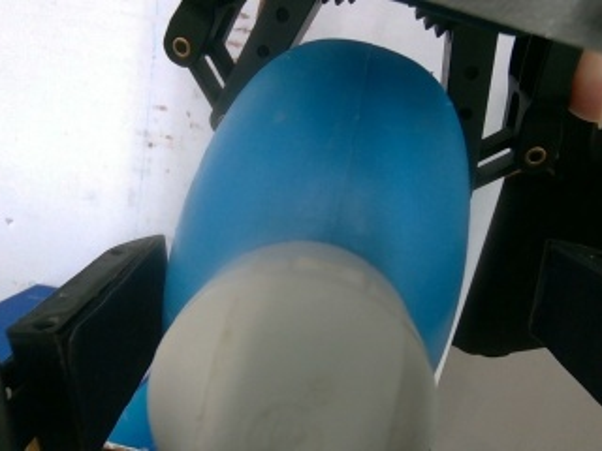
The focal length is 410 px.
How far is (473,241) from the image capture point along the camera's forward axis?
350 mm

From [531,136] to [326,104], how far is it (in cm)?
6.9

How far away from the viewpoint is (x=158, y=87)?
1.096ft

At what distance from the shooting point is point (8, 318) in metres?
0.315

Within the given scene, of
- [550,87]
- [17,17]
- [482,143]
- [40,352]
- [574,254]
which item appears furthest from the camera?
[17,17]

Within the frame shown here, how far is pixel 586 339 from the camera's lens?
8.0 cm

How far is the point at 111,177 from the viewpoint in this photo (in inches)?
13.90

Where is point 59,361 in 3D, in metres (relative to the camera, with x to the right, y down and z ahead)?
(-0.036, 0.021, 0.062)

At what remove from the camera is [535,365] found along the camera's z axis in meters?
1.104

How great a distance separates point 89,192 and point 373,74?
336 mm

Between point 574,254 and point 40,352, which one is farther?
point 574,254

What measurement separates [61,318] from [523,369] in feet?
4.226

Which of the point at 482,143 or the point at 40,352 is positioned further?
the point at 482,143

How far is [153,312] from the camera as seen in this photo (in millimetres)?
92

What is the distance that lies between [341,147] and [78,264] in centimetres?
36.5

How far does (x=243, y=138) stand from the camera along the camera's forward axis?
83mm

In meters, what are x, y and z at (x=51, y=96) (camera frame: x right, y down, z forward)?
(-0.207, -0.107, 0.341)

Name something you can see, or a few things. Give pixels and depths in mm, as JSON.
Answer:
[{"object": "pale cap", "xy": [286, 367], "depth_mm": 53}]
